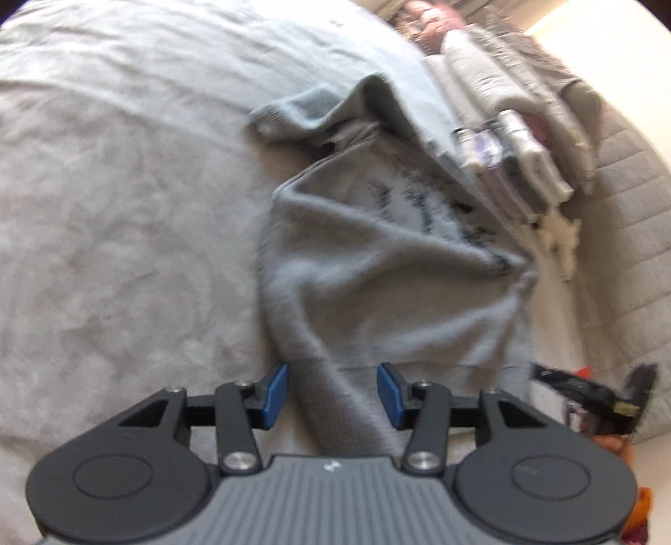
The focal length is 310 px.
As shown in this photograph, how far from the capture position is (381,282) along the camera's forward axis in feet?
0.748

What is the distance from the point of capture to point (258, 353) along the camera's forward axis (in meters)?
0.159

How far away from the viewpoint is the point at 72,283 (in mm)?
110

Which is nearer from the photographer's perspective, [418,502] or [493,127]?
[418,502]

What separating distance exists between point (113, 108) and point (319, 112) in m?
0.175

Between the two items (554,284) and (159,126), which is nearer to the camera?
(159,126)

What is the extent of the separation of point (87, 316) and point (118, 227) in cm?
5.1

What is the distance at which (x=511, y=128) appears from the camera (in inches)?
19.04

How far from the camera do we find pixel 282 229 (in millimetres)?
188

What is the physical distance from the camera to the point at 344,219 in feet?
0.679

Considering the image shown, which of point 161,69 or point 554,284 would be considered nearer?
point 161,69

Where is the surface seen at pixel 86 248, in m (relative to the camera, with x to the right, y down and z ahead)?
(-0.121, -0.023, 0.119)

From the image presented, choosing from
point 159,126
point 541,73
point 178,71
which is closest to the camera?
point 159,126

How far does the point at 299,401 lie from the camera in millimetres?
160

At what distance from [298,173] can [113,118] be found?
150 millimetres

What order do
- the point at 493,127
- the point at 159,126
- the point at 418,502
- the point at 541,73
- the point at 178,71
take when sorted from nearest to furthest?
the point at 418,502, the point at 159,126, the point at 178,71, the point at 493,127, the point at 541,73

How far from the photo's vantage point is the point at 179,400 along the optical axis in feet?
0.273

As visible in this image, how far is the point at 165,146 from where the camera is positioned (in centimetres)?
16.7

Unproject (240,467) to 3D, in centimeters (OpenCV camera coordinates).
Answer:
(-1.9, 3.7, 5.8)

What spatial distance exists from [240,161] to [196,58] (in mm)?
151

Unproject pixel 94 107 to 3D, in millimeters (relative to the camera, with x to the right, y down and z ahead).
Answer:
(-162, -129, 138)

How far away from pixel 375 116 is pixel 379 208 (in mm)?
131

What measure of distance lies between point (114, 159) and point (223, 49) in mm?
217
